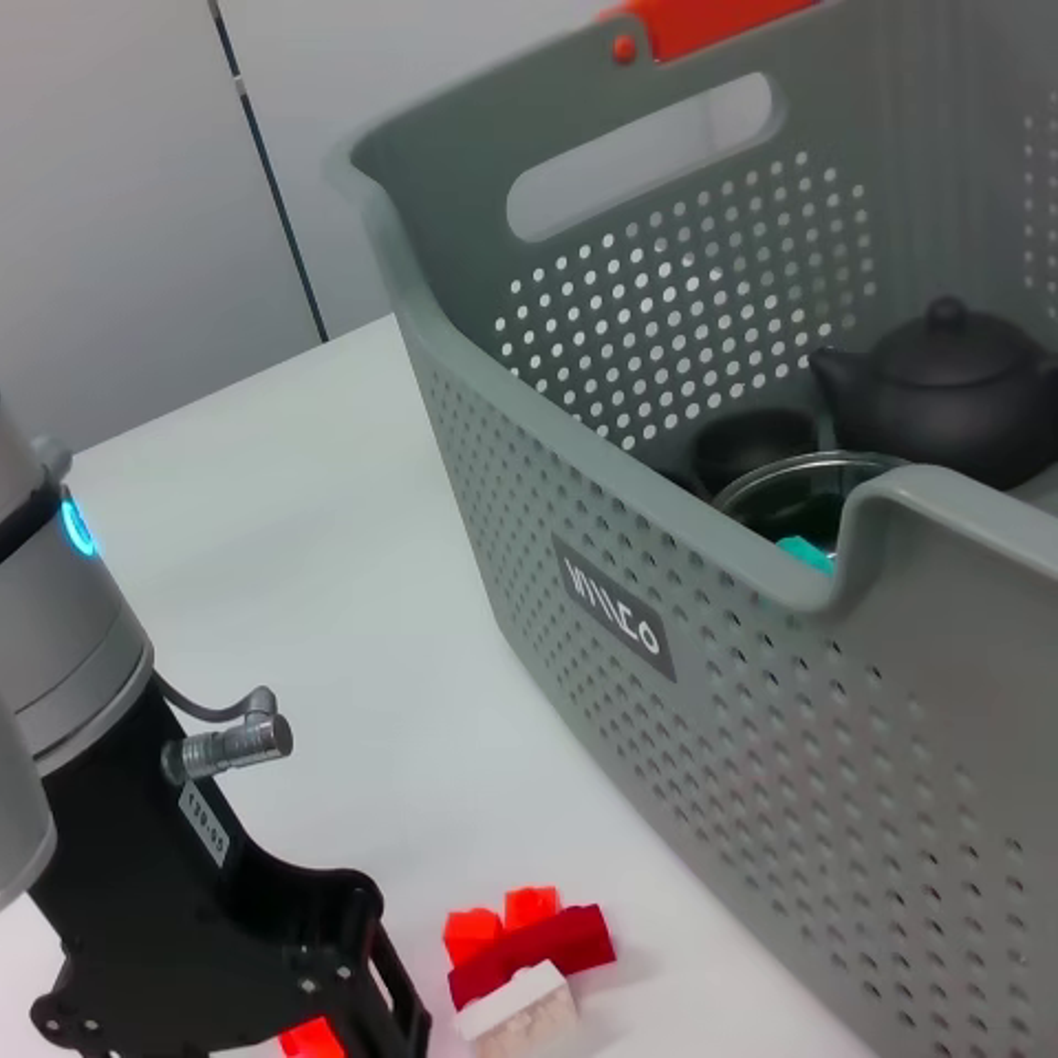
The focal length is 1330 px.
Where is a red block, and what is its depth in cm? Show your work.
Position in the image: (576, 942)
Opposite edges: (448, 979), (608, 929)
Size in the image = √((608 - 448)² + (979 - 929)²) = 168 px
Actual size ≈ 4.7 cm
Distance from the camera = focal length · actual size / size in the image = 1330 · 4.7 / 168 = 37.2 cm
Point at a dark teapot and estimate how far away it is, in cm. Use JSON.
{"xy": [953, 391], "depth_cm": 48.4}
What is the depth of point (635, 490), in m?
0.29
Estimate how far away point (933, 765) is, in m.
0.24
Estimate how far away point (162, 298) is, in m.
0.89
